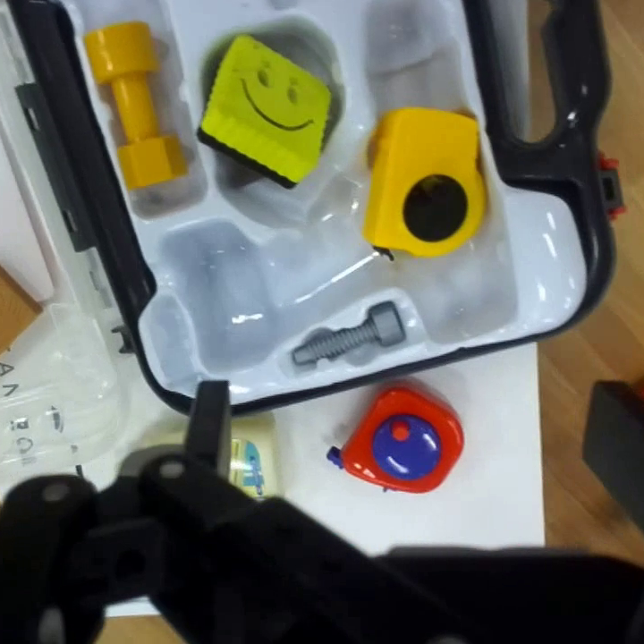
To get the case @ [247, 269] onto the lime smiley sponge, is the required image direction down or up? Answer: Up.
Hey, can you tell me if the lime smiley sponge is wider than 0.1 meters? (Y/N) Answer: N.
